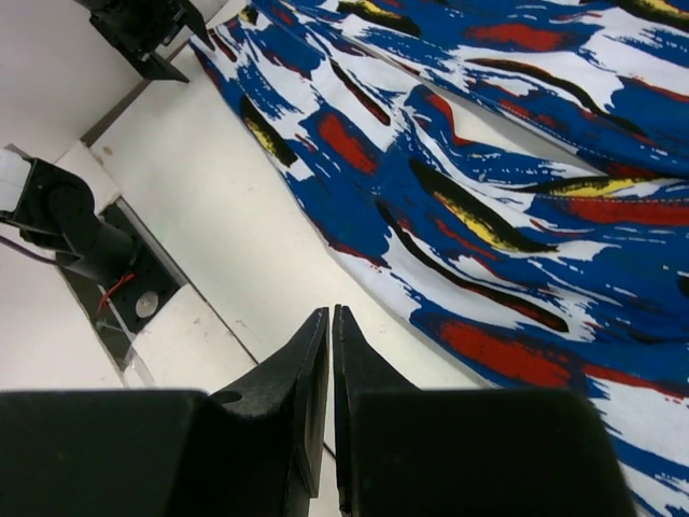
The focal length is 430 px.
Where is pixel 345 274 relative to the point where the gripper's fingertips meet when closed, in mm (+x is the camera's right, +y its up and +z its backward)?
(4, 8, -237)

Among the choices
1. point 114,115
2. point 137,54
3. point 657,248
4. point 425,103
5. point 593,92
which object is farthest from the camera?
point 114,115

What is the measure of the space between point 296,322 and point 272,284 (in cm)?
4.9

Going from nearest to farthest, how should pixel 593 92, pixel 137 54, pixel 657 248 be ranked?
1. pixel 657 248
2. pixel 593 92
3. pixel 137 54

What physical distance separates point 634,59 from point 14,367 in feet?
2.38

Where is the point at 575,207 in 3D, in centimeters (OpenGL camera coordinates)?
(17.4, 4.1, -32.1)

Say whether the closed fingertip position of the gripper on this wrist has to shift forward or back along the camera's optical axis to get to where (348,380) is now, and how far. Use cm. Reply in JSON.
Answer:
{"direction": "back", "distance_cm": 6.6}

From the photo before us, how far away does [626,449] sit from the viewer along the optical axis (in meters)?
0.25

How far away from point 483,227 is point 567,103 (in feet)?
0.41

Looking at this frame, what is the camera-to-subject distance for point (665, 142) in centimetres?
30.1

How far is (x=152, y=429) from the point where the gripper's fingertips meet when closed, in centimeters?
11.8

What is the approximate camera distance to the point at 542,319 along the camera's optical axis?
30.0cm

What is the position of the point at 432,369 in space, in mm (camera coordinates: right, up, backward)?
(65, -82, -323)

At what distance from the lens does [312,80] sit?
504 mm

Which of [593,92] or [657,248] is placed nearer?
[657,248]

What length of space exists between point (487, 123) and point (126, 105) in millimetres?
553

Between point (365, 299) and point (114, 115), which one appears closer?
point (365, 299)

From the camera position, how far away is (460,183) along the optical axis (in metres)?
0.37

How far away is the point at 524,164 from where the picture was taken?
35.6 cm

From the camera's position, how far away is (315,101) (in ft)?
1.60

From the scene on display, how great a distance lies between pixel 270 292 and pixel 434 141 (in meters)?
0.21

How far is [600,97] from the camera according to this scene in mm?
340

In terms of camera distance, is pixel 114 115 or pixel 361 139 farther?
pixel 114 115

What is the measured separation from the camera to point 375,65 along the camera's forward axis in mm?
473

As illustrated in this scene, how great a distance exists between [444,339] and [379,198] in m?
0.14

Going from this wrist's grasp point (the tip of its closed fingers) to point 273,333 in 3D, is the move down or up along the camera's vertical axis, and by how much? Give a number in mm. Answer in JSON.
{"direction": "down", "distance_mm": 46}

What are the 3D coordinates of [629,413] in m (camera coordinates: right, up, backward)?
(0.170, -0.091, -0.253)
